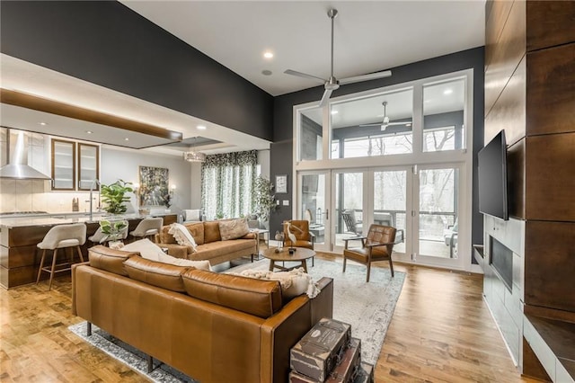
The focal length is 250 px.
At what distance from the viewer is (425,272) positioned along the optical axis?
4.44 meters

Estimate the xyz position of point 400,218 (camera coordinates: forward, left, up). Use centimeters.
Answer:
(517, -232, -56)

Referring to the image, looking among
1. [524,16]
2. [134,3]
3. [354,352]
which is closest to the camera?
[354,352]

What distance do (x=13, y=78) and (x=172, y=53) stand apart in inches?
78.5

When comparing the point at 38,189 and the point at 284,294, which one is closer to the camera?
the point at 284,294

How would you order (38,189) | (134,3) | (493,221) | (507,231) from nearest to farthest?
1. (507,231)
2. (493,221)
3. (134,3)
4. (38,189)

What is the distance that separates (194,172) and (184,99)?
596cm

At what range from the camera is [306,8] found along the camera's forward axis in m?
3.48

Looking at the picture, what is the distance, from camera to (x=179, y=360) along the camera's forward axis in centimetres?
171

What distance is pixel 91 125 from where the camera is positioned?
171 inches

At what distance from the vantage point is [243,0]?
3.34 meters

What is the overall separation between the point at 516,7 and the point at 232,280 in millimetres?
3244

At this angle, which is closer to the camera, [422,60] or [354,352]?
[354,352]

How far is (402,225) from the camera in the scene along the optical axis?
5.16m

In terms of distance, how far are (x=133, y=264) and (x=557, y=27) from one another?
3.72 meters

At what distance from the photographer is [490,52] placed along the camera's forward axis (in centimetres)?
327

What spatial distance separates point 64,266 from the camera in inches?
164

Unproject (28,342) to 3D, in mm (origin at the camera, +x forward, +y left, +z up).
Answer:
(2314, 2385, -1385)

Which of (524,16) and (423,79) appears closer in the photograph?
(524,16)

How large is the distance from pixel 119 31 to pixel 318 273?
4.61 m

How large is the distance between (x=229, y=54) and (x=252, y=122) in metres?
1.64

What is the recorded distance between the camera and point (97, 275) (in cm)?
223

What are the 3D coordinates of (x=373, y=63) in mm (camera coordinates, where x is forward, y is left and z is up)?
(4973, -1696, 2531)
